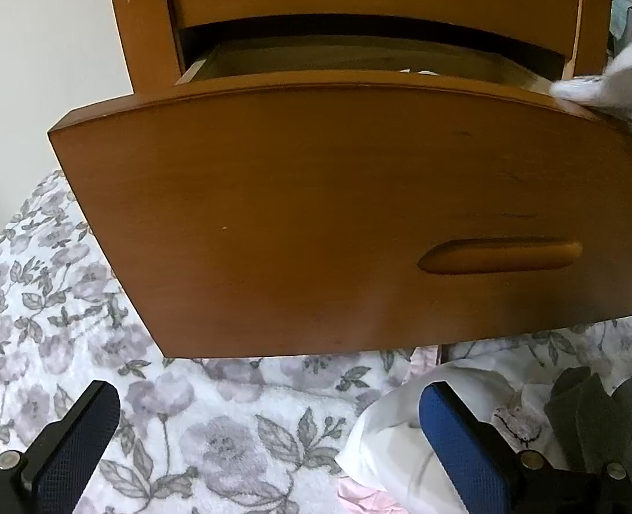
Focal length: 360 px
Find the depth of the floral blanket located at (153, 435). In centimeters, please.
25.8 centimeters.
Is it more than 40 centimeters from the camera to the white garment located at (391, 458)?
No.
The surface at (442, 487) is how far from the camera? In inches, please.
6.2 inches.
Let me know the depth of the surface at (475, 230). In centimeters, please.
14.1 centimeters.
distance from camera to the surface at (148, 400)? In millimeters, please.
282 millimeters.
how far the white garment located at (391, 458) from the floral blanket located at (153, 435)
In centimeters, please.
20.3 centimeters.
